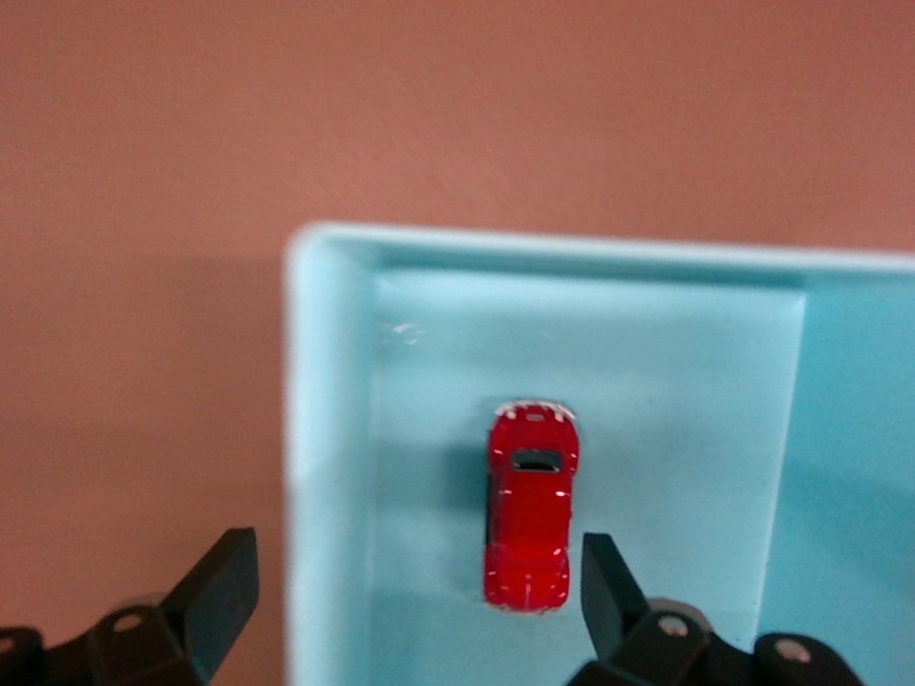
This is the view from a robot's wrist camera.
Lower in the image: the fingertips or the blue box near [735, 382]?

the fingertips

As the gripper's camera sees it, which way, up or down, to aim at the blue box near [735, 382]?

up

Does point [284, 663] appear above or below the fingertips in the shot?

below

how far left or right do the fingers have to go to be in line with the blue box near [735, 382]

right by 156 mm

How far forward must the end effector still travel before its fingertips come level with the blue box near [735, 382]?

127 mm

